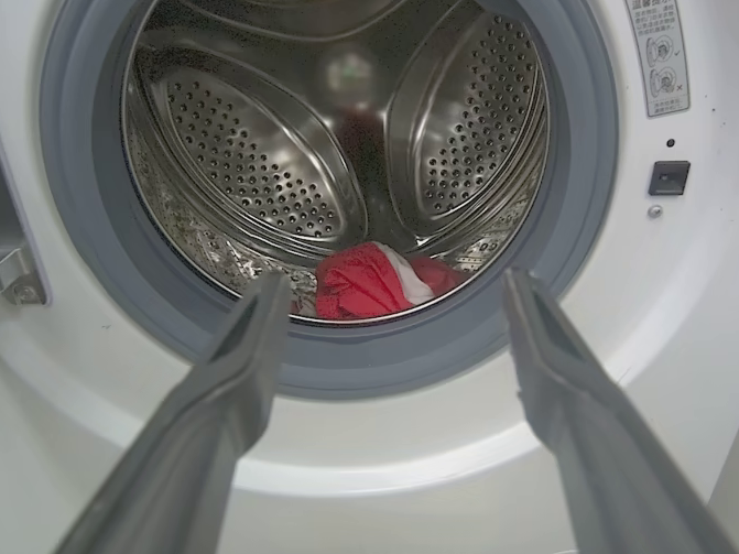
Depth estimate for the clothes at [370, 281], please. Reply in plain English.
Close to 0.52m.
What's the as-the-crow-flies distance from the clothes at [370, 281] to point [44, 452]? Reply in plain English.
Roughly 0.29m.
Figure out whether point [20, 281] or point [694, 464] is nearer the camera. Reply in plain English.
The nearer one is point [20, 281].
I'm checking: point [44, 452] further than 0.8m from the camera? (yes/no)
no
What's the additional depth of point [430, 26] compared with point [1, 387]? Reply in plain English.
0.26m behind.
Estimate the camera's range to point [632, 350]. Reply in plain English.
It's roughly 0.38m from the lens.
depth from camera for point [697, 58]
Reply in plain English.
Depth: 0.29m.
